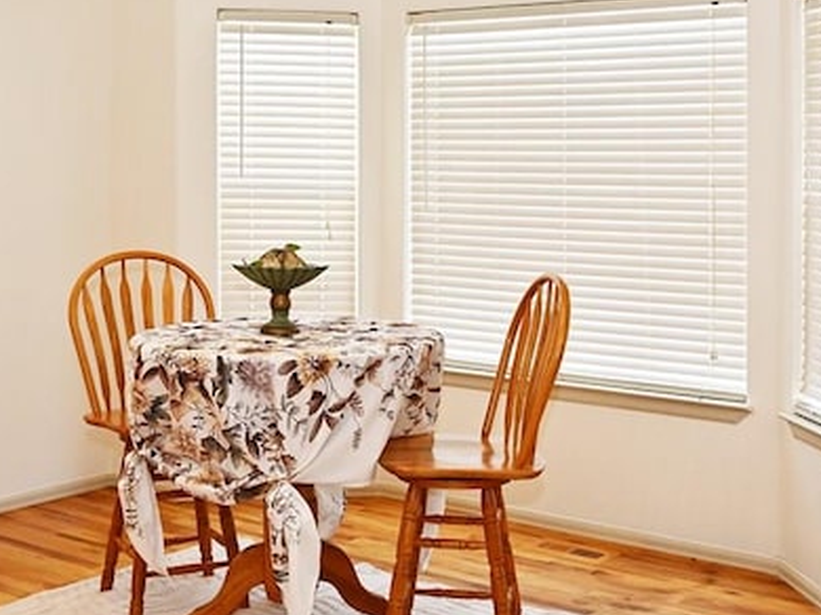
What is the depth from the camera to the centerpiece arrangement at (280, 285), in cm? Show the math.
Edge pixels: (263, 253), (297, 331)
Physical size parallel to the image plane ≈ 23.4 cm
Apparent size = √((297 - 263)² + (331 - 253)²) = 85 px
Focal length ≈ 1310 px
Distance from the camera = focal length · physical size / apparent size = 1310 · 23.4 / 85 = 360.6 cm
